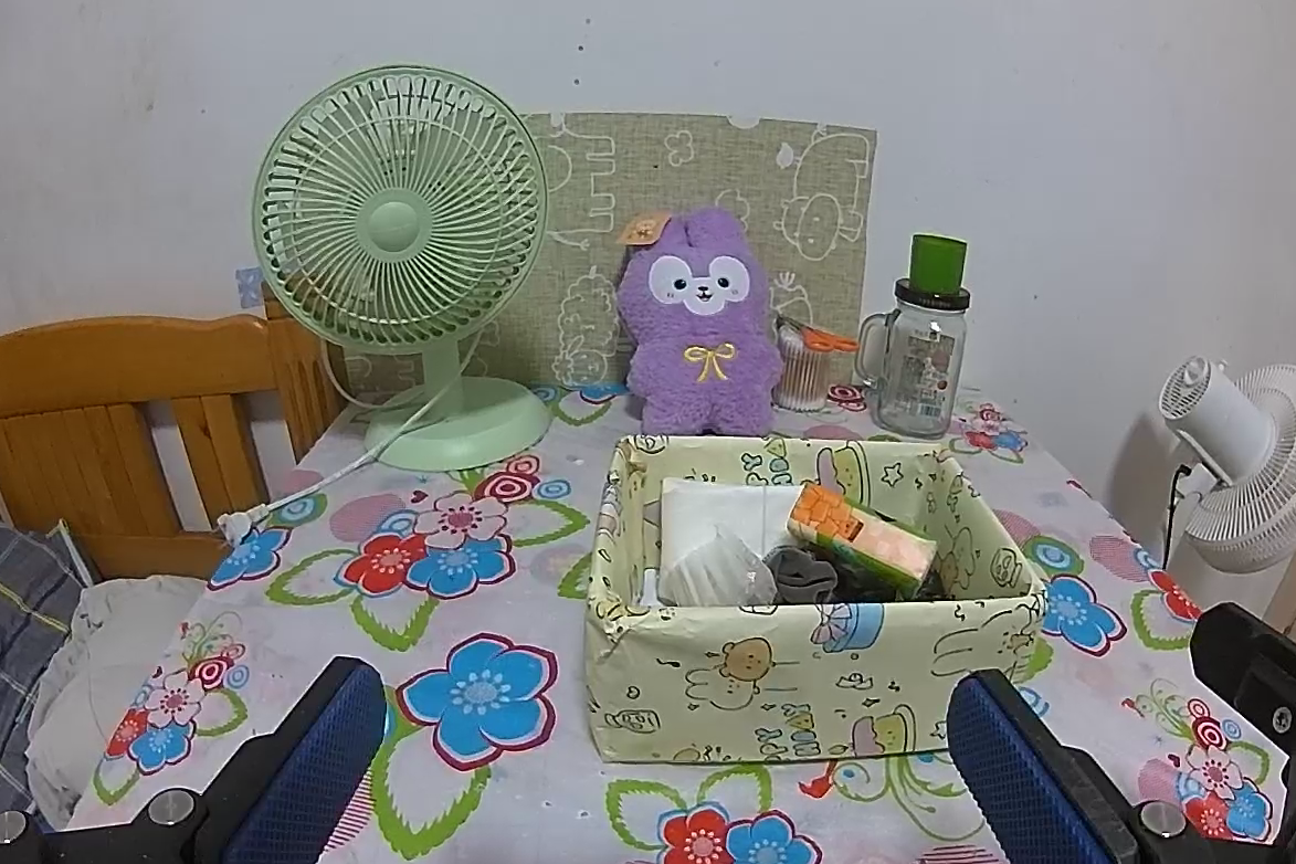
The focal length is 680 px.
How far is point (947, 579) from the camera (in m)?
0.345
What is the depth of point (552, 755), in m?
0.307
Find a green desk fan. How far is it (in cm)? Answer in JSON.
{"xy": [412, 273], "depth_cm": 43.8}
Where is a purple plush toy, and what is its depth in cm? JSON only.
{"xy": [705, 339], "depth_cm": 58.7}
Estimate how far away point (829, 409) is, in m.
0.677
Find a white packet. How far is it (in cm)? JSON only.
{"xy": [716, 522], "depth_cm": 37.1}
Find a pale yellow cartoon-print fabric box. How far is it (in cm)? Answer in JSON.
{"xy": [799, 693], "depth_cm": 26.8}
